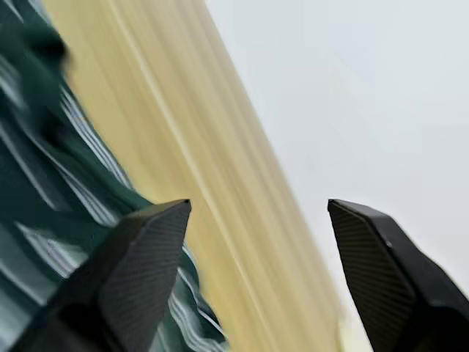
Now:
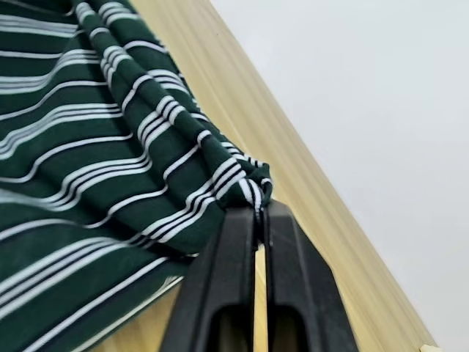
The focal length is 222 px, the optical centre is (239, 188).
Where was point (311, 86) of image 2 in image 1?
[273, 45]
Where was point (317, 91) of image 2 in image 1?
[279, 52]
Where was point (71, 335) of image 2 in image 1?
out of view
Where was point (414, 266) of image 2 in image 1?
hidden
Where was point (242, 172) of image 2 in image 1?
moved
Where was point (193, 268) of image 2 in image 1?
on the gripper
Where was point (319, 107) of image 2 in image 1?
[279, 73]
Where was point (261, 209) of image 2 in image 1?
on the gripper
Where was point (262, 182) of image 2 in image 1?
on the gripper
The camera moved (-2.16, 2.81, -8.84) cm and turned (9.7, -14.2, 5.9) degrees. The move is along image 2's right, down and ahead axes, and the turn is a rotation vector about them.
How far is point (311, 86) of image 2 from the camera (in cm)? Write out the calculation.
In image 1: (273, 45)
Lens distortion: small
Without the rotation = (273, 45) rotated by (-9.7, 14.2, -5.9) degrees = (314, 81)
Parallax in y = 81 - 86 = -5 px, too small to triangulate
Depth by eye ≈ 60.0 cm
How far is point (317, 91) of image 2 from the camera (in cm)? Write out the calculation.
In image 1: (279, 52)
Lens distortion: small
Without the rotation = (279, 52) rotated by (-9.7, 14.2, -5.9) degrees = (321, 86)
Parallax in y = 86 - 91 = -5 px, too small to triangulate
Depth by eye ≈ 59.3 cm
